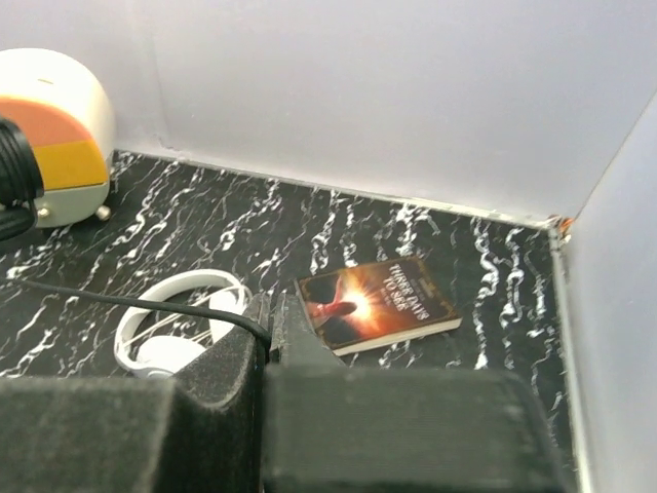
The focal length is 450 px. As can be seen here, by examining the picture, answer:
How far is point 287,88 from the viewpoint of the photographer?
77.2cm

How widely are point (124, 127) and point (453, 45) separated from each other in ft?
2.173

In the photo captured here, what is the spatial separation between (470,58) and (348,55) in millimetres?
184

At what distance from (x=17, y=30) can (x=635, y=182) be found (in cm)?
107.4

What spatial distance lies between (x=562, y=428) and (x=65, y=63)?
0.894m

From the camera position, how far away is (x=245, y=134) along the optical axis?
85.5 centimetres

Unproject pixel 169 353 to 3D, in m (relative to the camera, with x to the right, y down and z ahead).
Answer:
(-0.192, 0.130, 0.524)

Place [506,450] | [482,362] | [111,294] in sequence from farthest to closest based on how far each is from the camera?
1. [111,294]
2. [482,362]
3. [506,450]

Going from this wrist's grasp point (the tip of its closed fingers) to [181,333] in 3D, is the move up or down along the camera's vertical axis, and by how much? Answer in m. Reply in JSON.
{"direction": "down", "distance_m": 0.106}

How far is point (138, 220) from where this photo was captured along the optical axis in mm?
780

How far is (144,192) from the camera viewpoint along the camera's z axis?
83.2cm

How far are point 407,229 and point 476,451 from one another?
0.775m

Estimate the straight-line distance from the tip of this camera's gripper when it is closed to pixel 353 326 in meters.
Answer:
0.501

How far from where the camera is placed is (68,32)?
0.785 m

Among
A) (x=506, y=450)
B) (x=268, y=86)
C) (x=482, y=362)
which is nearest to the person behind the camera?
(x=506, y=450)

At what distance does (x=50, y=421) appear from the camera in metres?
0.030

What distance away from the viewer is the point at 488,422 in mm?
32

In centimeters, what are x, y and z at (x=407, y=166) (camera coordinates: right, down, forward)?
(14.2, -14.6, 82.8)

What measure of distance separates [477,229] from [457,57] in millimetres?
290

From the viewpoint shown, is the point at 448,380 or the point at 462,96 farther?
the point at 462,96

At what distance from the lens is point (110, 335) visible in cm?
62.0

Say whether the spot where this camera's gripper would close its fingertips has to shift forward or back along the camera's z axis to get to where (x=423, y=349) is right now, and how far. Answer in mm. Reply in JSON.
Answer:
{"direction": "forward", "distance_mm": 485}

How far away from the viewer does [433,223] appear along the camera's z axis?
2.651 ft

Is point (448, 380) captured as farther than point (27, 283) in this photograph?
No

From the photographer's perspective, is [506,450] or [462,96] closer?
[506,450]

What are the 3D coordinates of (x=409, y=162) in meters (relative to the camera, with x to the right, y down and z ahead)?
(0.144, -0.151, 0.820)

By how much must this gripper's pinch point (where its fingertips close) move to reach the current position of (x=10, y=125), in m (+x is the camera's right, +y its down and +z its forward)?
(-0.230, -0.113, 0.180)
